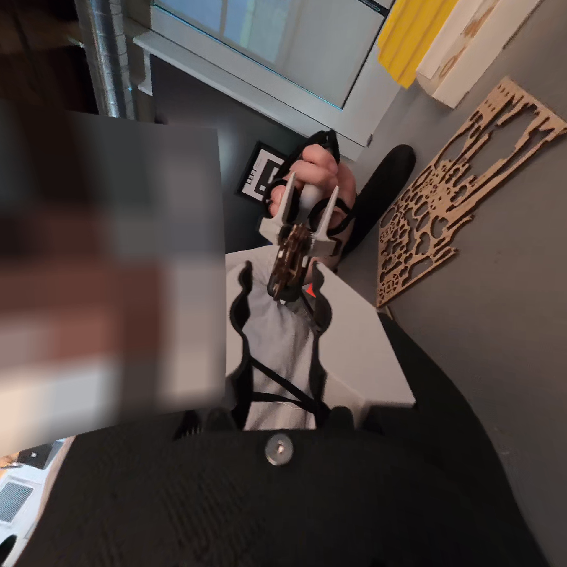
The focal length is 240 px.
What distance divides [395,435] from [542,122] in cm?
23.2

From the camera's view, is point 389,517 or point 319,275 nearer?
point 389,517

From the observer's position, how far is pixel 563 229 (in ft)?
0.419

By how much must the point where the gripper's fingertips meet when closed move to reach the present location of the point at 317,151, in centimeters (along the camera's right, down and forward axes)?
(3.5, -11.6, 7.9)

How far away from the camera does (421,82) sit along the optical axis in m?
0.366

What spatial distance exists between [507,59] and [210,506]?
1.316 ft

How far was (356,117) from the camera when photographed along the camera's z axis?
240.9 cm

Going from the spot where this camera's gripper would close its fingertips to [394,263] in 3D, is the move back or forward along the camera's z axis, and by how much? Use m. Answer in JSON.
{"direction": "forward", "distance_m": 0.115}

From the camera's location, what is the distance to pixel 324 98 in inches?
96.03

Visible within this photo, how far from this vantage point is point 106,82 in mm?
2135

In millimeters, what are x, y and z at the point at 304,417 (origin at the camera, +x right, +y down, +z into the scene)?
(30, 199, 353)

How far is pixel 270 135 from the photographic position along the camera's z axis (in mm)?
1400

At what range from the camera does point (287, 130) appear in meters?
1.371

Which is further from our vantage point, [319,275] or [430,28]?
[430,28]

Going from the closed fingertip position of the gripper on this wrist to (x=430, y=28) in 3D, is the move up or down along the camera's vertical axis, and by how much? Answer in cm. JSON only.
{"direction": "up", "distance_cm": 38.1}

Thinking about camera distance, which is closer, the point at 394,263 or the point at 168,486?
the point at 168,486

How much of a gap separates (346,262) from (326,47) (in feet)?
9.001

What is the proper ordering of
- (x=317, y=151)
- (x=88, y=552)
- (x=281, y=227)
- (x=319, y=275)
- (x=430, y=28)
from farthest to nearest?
1. (x=430, y=28)
2. (x=317, y=151)
3. (x=281, y=227)
4. (x=319, y=275)
5. (x=88, y=552)

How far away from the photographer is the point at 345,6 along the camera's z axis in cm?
195.3

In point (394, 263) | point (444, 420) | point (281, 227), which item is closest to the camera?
point (444, 420)

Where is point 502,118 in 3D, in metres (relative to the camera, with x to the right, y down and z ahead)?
(0.183, -0.137, 0.199)

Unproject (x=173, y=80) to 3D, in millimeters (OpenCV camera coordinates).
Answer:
(-622, -1146, 1342)

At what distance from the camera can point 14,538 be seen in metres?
2.548

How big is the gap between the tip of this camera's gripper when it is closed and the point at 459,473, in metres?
0.122

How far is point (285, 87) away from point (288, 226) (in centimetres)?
299.3

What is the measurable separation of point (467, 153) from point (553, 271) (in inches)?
6.28

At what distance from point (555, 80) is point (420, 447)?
0.894 feet
